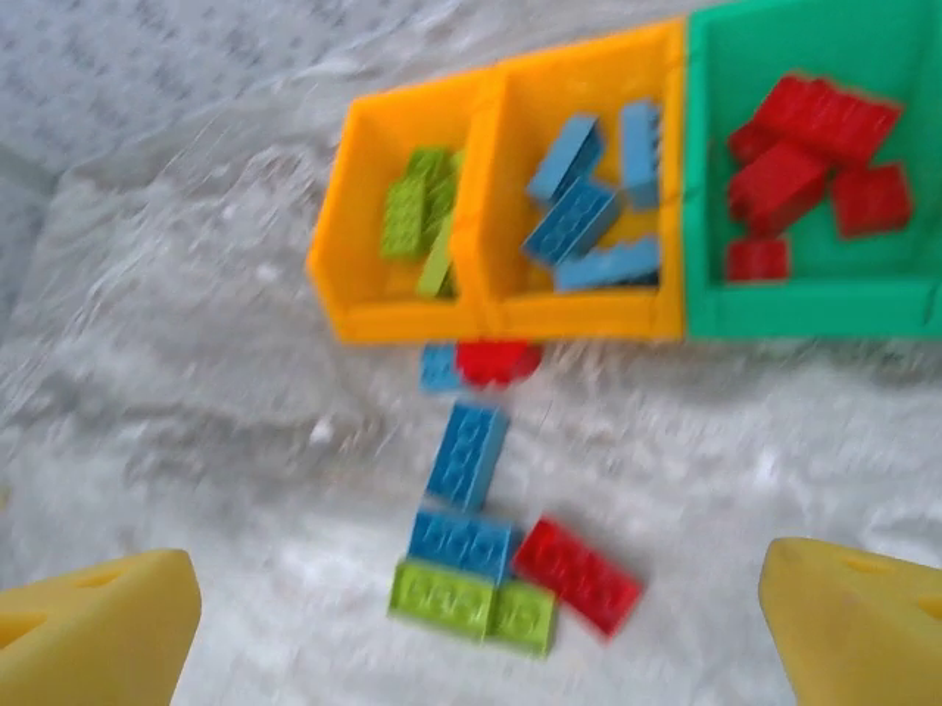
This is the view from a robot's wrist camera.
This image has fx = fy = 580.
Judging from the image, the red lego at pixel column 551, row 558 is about 2.5 in long.
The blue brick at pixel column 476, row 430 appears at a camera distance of 14.2 in.
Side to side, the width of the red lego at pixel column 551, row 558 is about 1.2 in.
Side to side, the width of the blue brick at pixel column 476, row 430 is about 1.4 in.
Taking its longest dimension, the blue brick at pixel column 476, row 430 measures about 2.5 in.
